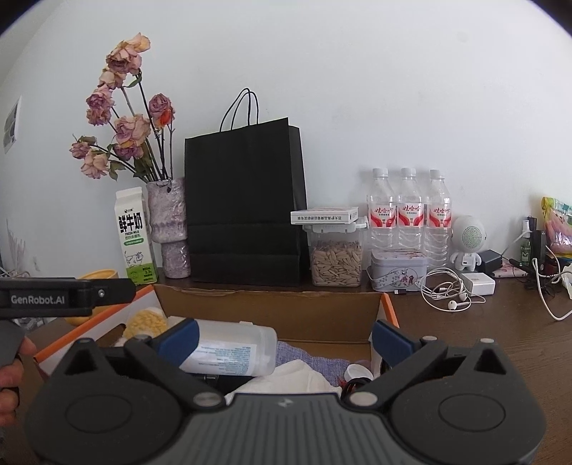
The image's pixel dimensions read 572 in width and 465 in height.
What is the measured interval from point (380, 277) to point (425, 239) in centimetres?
15.1

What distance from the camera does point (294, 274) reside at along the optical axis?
520mm

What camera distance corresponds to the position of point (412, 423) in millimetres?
43

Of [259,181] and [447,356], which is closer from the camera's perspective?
[447,356]

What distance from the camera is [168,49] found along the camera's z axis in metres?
0.556

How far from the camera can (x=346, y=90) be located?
499mm

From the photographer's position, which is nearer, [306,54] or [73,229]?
[306,54]

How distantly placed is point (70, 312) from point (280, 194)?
0.419 m

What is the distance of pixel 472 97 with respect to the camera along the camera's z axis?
0.419 m

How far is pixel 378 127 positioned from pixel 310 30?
304 millimetres

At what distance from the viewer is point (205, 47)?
21.06 inches

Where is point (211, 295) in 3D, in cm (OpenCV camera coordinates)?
(-10.1, 5.0, 34.4)

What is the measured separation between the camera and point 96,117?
0.463 metres

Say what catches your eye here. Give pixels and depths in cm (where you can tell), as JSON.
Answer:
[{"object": "box", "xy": [268, 315], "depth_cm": 33.1}, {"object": "blue-grey cloth", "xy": [311, 358]}, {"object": "white plastic bottle", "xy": [229, 351], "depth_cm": 18.6}]

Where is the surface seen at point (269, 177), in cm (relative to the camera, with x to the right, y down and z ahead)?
(-3.2, -15.2, 48.7)

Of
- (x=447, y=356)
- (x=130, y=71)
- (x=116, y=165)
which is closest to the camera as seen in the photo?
(x=447, y=356)

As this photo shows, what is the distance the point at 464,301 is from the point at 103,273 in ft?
2.235

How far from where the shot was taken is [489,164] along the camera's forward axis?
45.5cm
